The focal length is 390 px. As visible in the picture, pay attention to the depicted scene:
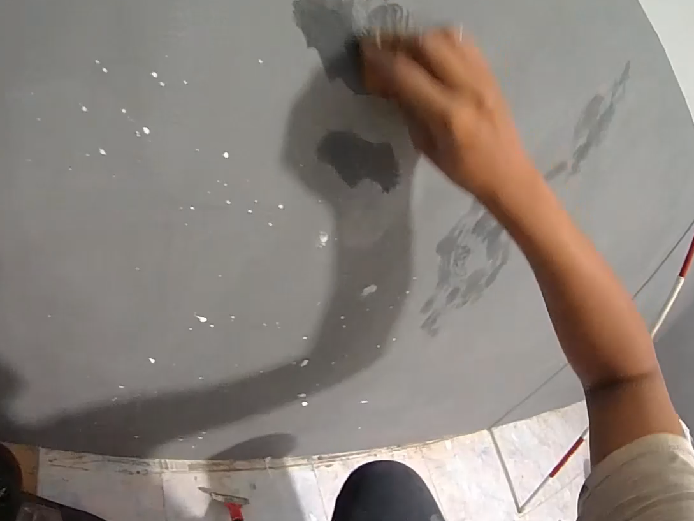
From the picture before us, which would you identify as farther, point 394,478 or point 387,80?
point 394,478

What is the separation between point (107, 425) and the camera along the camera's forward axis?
1.897ft

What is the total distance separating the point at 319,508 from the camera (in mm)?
829

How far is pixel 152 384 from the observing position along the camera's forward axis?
51.5 cm

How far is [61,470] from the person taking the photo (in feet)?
1.88

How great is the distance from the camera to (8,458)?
1.506 ft

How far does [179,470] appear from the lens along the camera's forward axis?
28.93 inches

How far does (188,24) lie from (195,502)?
0.88 metres

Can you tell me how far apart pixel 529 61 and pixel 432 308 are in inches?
14.36

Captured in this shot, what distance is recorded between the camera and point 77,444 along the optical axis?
60.3 cm

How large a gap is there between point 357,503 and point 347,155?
19.93 inches

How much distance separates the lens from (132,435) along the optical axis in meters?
0.63

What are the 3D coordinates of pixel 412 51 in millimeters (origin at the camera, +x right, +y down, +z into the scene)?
(48, -139, 233)

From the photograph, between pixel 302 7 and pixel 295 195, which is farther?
pixel 295 195

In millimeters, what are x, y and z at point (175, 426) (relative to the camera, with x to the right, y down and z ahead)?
(-318, 322, 647)

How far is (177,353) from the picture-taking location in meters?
0.48

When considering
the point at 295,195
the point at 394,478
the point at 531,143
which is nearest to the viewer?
the point at 295,195

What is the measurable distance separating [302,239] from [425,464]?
3.216 feet

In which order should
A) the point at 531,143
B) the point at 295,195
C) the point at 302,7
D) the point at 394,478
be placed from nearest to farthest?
the point at 302,7, the point at 295,195, the point at 531,143, the point at 394,478

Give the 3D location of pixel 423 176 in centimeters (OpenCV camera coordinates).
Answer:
(7.9, -8.4, 38.7)

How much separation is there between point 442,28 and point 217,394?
1.926 feet

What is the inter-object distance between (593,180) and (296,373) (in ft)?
1.73

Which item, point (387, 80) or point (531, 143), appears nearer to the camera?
point (387, 80)
